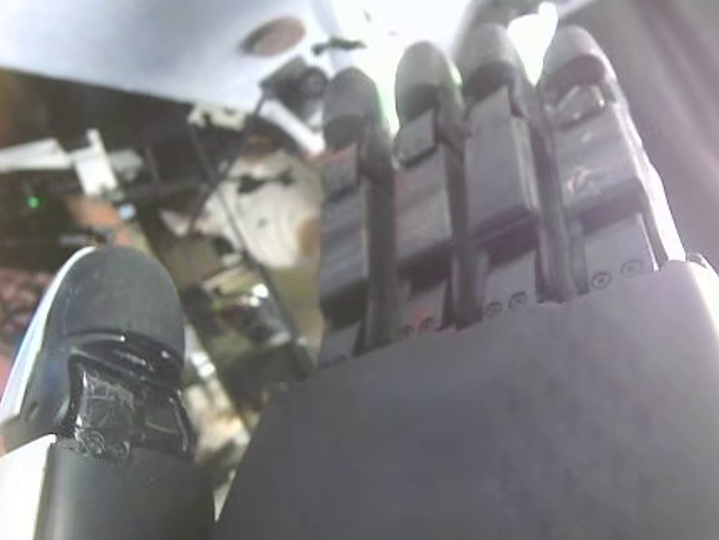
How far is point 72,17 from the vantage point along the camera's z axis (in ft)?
0.969

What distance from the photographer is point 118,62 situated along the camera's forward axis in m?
0.354

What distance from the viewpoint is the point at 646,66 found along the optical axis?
802 mm

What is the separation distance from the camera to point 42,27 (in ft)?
0.958

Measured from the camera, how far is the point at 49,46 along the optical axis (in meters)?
0.307

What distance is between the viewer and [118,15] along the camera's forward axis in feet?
1.020

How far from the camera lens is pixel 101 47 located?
332mm

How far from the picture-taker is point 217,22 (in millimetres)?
364

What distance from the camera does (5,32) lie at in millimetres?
282
